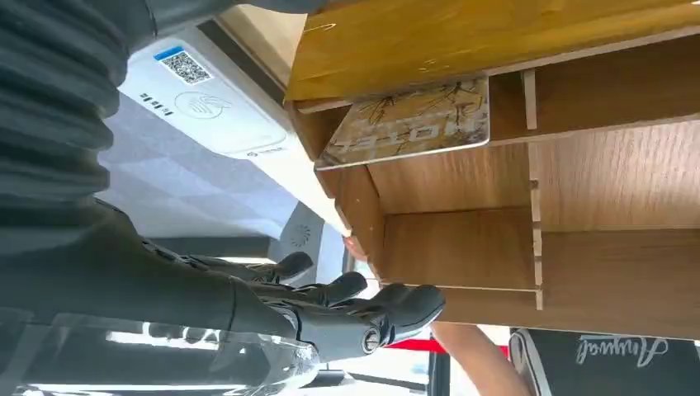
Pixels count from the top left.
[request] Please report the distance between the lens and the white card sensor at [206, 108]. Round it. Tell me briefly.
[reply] Approximately 0.23 m.
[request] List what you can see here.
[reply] A black robot hand, a wooden divided organizer, a printed card, a white device with a QR code, and part of a person's arm.
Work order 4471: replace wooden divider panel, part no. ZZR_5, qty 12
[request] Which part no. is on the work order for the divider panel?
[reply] The part number is ZZR_5.
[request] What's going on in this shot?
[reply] A black robotic hand is beside a wooden compartment unit that has a printed card in it, with a white device bearing a QR code nearby.
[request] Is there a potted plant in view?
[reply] No, none visible.
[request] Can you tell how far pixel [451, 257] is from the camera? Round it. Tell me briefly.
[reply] Approximately 0.22 m.
